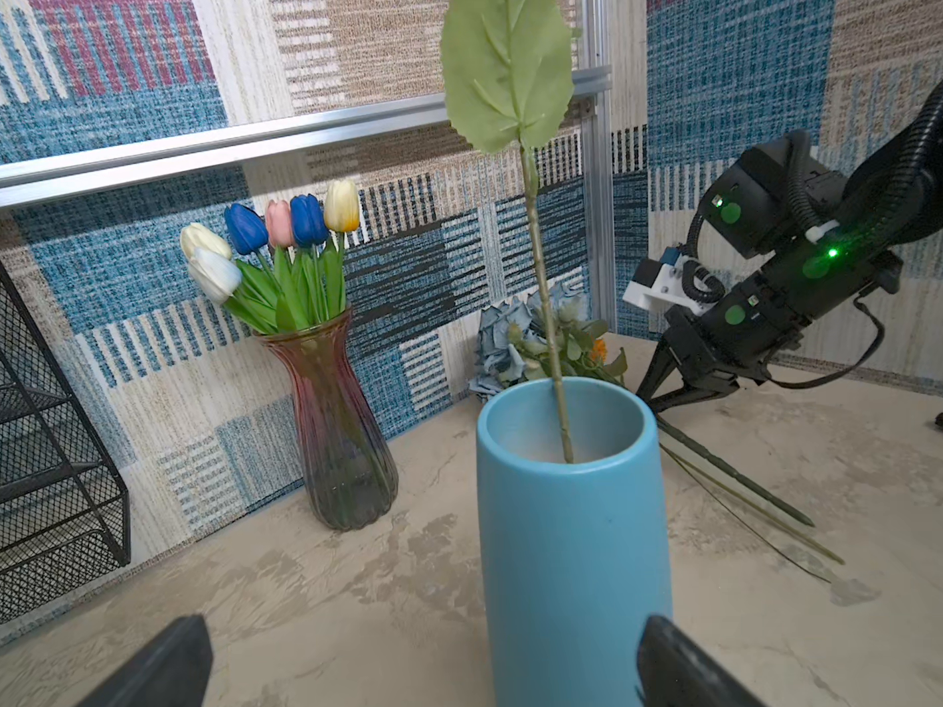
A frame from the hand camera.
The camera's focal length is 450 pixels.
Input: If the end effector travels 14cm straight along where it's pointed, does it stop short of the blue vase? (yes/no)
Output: No
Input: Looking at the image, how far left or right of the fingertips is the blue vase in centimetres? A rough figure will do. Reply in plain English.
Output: Looks like 6cm right.
